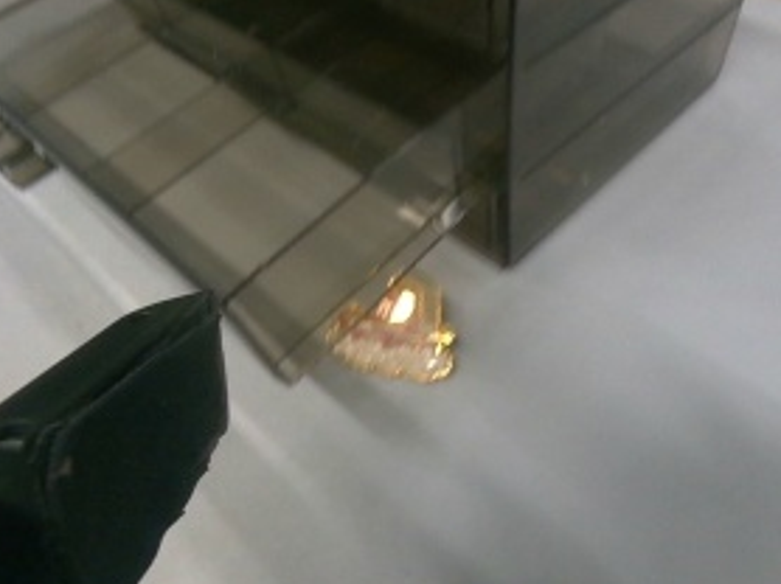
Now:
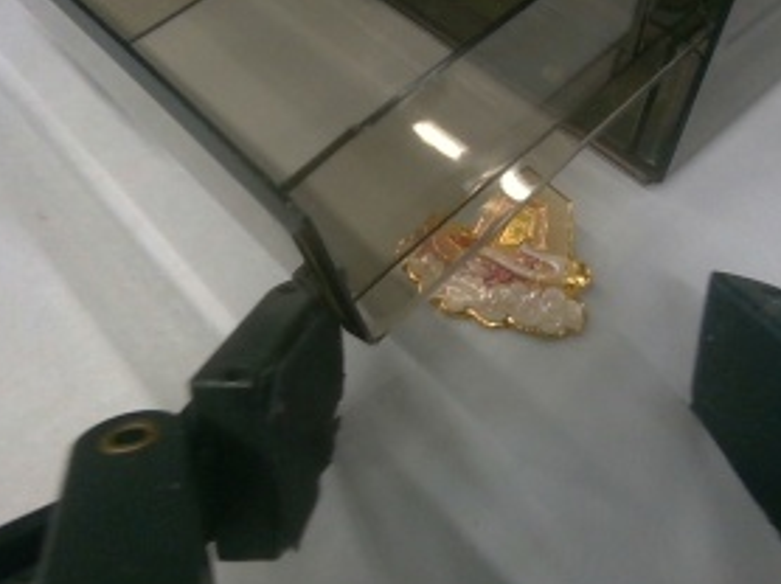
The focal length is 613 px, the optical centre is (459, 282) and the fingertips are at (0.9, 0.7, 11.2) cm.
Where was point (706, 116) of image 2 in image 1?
[539, 217]
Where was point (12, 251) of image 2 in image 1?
[60, 349]
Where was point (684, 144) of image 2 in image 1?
[518, 240]
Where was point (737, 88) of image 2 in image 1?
[571, 190]
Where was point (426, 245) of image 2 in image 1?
[336, 318]
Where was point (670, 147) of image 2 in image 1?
[507, 243]
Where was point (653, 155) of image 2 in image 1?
[501, 249]
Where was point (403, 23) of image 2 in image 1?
[334, 166]
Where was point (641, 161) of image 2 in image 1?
[494, 253]
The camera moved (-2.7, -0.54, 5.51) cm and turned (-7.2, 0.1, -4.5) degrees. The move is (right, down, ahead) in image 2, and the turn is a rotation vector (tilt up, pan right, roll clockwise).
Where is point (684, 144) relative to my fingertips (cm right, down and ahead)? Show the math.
In image 1: (518, 240)
Lens distortion: small
Corrected for the turn = (518, 240) rotated by (7.2, -0.1, 4.5) degrees = (524, 166)
Parallax in x = 524 − 684 = -160 px
Pixels from centre = 524 − 459 = 65 px
Depth = (focal length × move right − pixels from centre × move ahead) ÷ parallax = (613 × (-2.7) − 65 × 5.51) ÷ (-160) = (-1655.1 − 358.15) ÷ (-160) = -2013.25 ÷ (-160) = 12.6 cm
Right of the camera = (x − centre x) × depth ÷ focal length = (684 − 459) × 12.6 ÷ 613 = 4.6 cm
Down from the camera = (y − centre y) × depth ÷ focal length = (144 − 282) × 12.6 ÷ 613 = -2.8 cm
From the fingertips = (right, down, depth) − fingertips = (4.6, -2.8, 12.6) − (0.9, 0.7, 11.2) = (3.7, -3.5, 1.4) cm
Between the fingers? no
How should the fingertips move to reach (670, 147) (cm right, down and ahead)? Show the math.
In image 1: (507, 243)
Lens distortion: small
Corrected for the turn = (507, 243) rotated by (7.2, -0.1, 4.5) degrees = (513, 169)
Parallax in x = 513 − 670 = -157 px
Pixels from centre = 513 − 459 = 54 px
Depth = (focal length × move right − pixels from centre × move ahead) ÷ parallax = (613 × (-2.7) − 54 × 5.51) ÷ (-157) = (-1655.1 − 297.54) ÷ (-157) = -1952.64 ÷ (-157) = 12.4 cm
Right of the camera = (x − centre x) × depth ÷ focal length = (670 − 459) × 12.4 ÷ 613 = 4.3 cm
Down from the camera = (y − centre y) × depth ÷ focal length = (147 − 282) × 12.4 ÷ 613 = -2.7 cm
From the fingertips = (right, down, depth) − fingertips = (4.3, -2.7, 12.4) − (0.9, 0.7, 11.2) = (3.4, -3.4, 1.2) cm
Between the fingers? no
